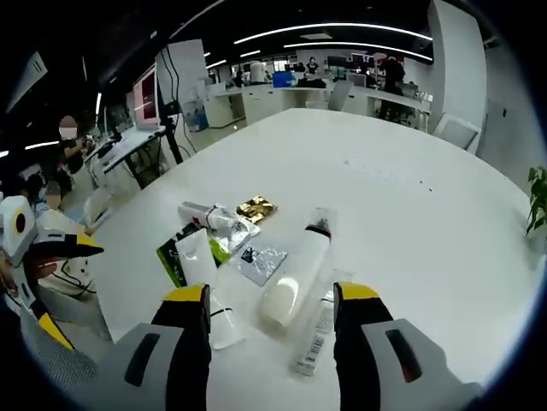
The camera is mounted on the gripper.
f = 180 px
[INFO] the white tube at (205, 274) distance from lens (millimeters): 211
[INFO] camera-nearest of point (241, 109) and point (367, 276): point (367, 276)
[INFO] Distance (the cream bottle at (291, 277), point (226, 205)) (millimeters): 215
[INFO] depth reading for the cream bottle at (291, 277) (millimeters): 183
[INFO] point (300, 150) vs point (267, 82) farther: point (267, 82)
